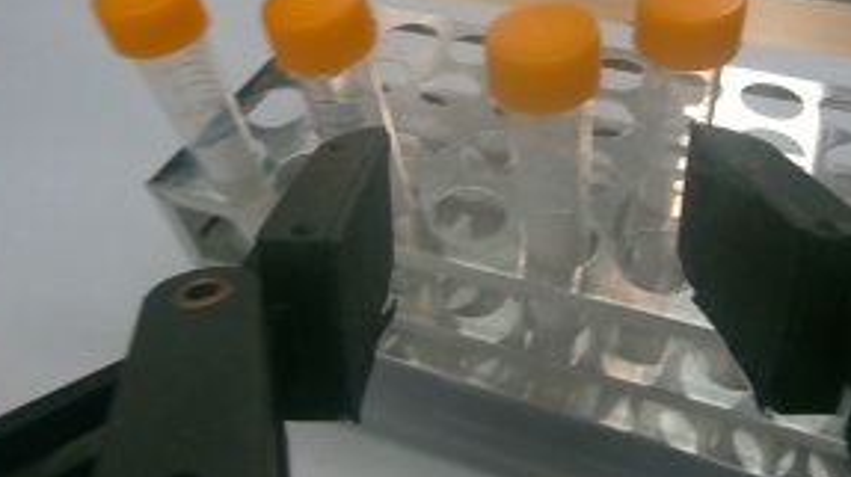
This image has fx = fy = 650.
> How far does the camera sit from the orange-capped tube at 143,4?
5.1 in.
> How far does the camera sit from the orange screw cap at 541,42?
4.4 in.
> Test: the orange screw cap at 541,42 width greater than 0.31 in? Return a boolean.
True
